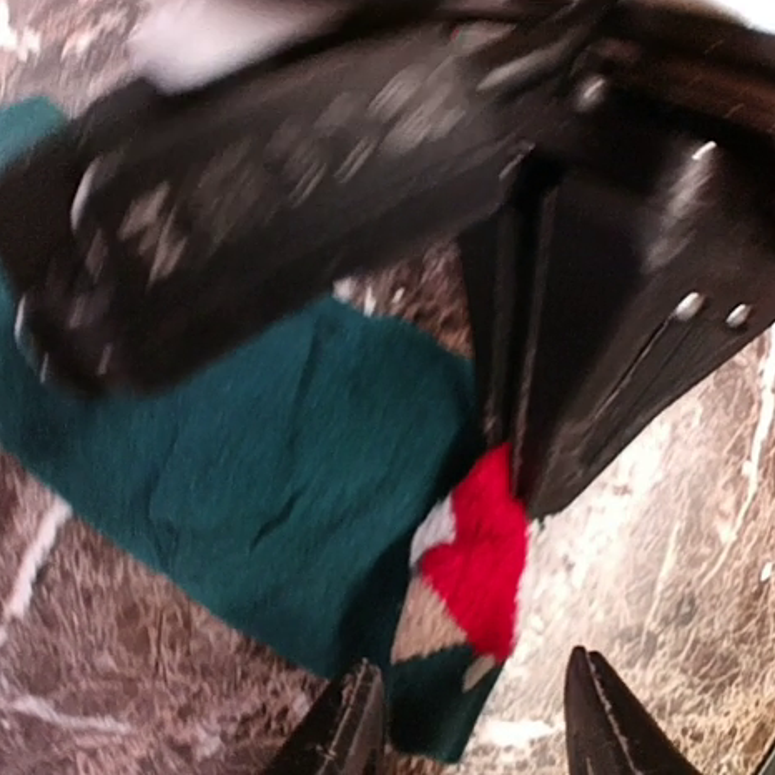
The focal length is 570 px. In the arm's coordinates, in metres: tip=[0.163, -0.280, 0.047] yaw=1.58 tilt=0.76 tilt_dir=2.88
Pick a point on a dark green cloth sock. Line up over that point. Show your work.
Dark green cloth sock: at (273, 483)
Going straight down, the gripper lands at: (459, 664)
Error right in the picture ≈ -0.038 m
Error up in the picture ≈ 0.038 m
Picture right, in the arm's axes = (cos(yaw), sin(yaw)) = (cos(1.58), sin(1.58)) = (-0.009, 1.000)
Picture up, in the arm's axes = (-sin(yaw), cos(yaw)) = (-1.000, -0.009)
Move = error right × picture right + error up × picture up = -0.038 × (-0.009, 1.000) + 0.038 × (-1.000, -0.009) = (-0.038, -0.038) m
Goal = tip + move = (0.163, -0.280) + (-0.038, -0.038) = (0.125, -0.318) m
Distance to move = √((-0.038)² + (-0.038)²) = 0.054 m
Lined up already (within 0.02 m)? 0.054 ≥ 0.02, so no
